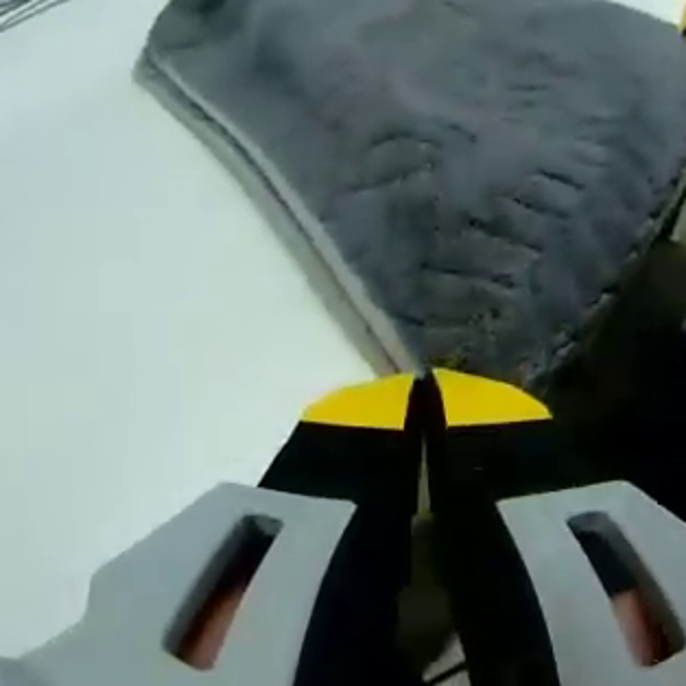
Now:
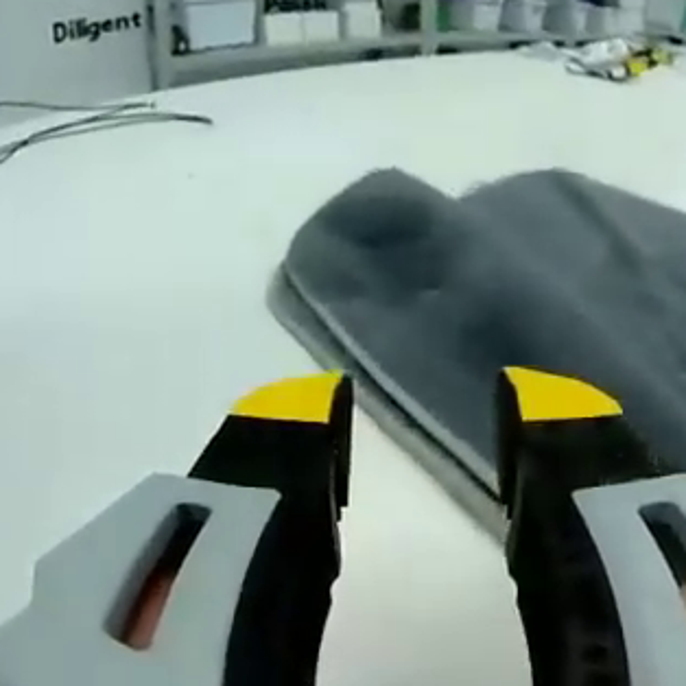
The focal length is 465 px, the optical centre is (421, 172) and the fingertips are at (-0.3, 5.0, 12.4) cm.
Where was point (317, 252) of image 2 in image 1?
[171, 28]
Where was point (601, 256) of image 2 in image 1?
[407, 8]
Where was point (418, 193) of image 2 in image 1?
out of view
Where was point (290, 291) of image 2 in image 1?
[147, 63]
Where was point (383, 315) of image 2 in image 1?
[206, 55]
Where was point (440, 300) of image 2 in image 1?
[241, 37]
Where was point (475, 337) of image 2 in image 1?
[267, 61]
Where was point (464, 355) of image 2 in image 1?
[260, 76]
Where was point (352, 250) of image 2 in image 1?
[189, 19]
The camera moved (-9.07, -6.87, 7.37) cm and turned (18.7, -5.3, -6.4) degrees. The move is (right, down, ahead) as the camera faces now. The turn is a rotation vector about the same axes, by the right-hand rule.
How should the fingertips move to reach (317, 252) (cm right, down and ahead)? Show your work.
In image 1: (171, 28)
Lens distortion: too large to triangulate
Estimated depth ≈ 27.5 cm
Right of the camera ≈ -6.3 cm
Down from the camera ≈ 4.9 cm
From the fingertips = (right, down, depth) - fingertips = (-6.3, 4.9, 27.5) - (-0.3, 5.0, 12.4) = (-6.0, -0.1, 15.1) cm
Would the fingertips close on that exact spot? no
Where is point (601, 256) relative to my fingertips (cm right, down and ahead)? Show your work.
In image 1: (407, 8)
Lens distortion: too large to triangulate
Estimated depth ≈ 29.0 cm
Right of the camera ≈ 12.0 cm
Down from the camera ≈ 5.6 cm
From the fingertips = (right, down, depth) - fingertips = (12.0, 5.6, 29.0) - (-0.3, 5.0, 12.4) = (12.3, 0.6, 16.6) cm
Would the fingertips close on that exact spot? no
